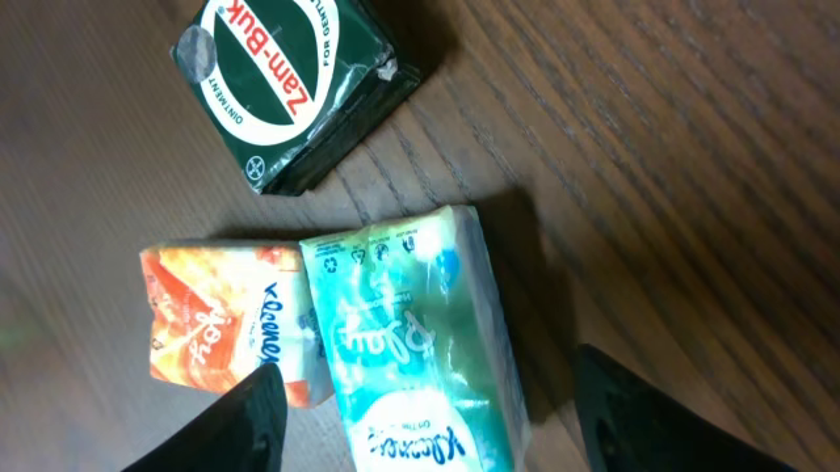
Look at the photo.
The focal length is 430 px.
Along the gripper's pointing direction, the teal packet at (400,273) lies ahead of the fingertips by 28 mm.
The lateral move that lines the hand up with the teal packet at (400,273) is 4 mm to the left.
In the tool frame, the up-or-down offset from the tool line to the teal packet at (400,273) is 14 mm up.
